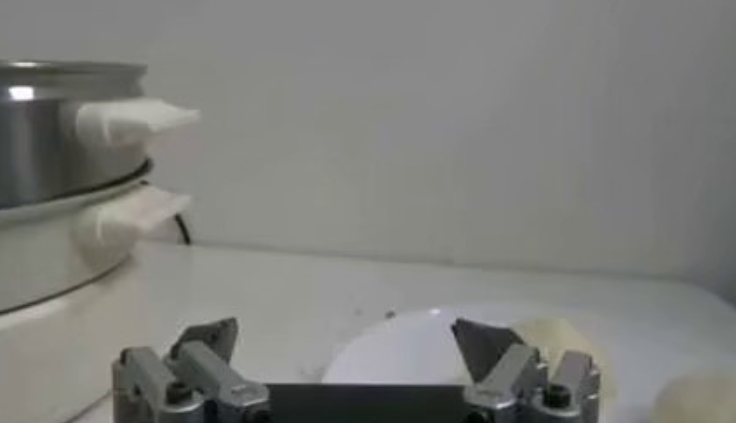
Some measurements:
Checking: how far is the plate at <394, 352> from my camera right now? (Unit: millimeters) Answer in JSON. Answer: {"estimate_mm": 429}
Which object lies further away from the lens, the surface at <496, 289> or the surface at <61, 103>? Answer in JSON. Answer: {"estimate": "surface at <496, 289>"}
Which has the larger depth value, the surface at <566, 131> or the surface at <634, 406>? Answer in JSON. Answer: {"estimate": "surface at <566, 131>"}
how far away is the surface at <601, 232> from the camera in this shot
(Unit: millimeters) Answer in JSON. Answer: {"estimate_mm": 632}
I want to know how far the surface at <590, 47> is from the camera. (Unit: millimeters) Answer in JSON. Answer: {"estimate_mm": 581}
